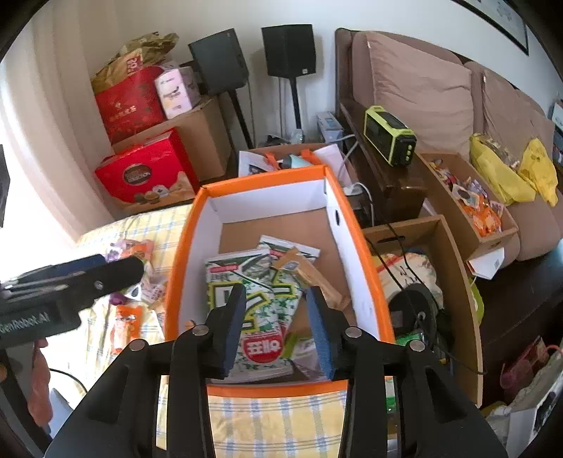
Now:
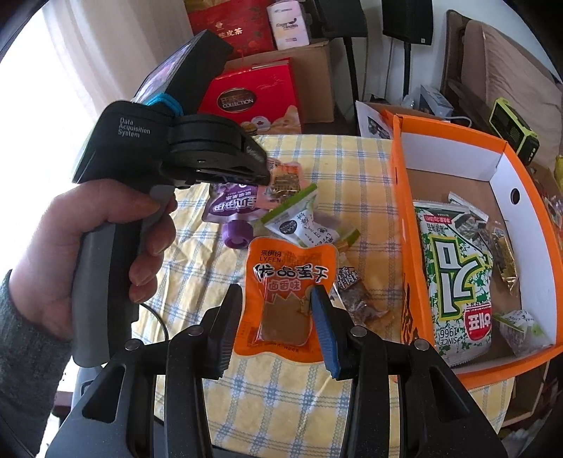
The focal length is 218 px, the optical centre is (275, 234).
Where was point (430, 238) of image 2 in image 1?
[210, 286]
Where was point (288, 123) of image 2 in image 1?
[181, 187]
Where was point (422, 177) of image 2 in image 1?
[244, 226]
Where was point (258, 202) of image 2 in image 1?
hidden
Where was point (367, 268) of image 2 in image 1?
hidden
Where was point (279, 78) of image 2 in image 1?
[165, 150]
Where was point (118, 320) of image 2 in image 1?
moved
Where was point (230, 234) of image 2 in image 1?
[110, 297]
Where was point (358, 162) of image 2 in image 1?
hidden
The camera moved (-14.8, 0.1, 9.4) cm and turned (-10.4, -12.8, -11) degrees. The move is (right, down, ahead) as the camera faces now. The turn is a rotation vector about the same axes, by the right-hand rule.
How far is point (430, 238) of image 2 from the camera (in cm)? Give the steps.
Match in image 1: (210, 286)
Lens distortion: too large to triangulate
Depth by eye ≈ 14.4 cm
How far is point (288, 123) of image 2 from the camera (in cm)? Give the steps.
Match in image 1: (181, 187)
Lens distortion: too large to triangulate
Depth by eye ≈ 55.8 cm
